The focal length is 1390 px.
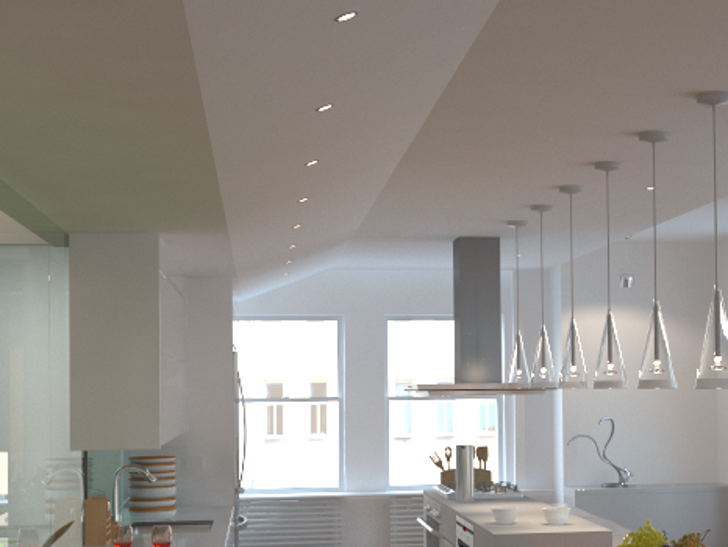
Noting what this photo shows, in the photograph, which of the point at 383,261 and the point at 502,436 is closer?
the point at 383,261

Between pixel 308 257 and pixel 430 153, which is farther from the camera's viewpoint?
pixel 308 257

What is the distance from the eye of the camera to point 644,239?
1096cm

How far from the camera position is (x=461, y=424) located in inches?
460

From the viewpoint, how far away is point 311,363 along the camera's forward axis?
1167cm

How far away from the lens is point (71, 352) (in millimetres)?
6369

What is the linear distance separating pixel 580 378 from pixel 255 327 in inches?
212

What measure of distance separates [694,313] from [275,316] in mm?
3469

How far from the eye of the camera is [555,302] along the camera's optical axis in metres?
11.4

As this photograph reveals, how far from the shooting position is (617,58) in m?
4.12

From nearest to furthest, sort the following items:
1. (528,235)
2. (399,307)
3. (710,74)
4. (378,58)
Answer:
1. (378,58)
2. (710,74)
3. (528,235)
4. (399,307)

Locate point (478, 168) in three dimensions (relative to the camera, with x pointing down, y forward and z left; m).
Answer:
(-0.47, 6.19, -0.51)

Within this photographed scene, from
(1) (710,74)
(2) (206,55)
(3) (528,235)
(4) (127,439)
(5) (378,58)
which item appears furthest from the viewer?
(3) (528,235)

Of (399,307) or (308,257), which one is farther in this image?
(399,307)

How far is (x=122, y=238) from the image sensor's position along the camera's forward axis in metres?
6.43

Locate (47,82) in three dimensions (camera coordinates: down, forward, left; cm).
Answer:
(-44, 330, 72)

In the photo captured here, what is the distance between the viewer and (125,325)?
6.39m

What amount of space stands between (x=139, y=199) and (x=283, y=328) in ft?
21.1

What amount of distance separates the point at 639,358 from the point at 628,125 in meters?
6.28

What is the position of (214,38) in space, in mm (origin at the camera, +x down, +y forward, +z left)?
(-485, 2949, 305)

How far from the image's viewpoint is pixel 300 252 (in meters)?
8.82

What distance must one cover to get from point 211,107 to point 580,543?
382cm

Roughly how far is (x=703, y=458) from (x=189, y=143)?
8017mm
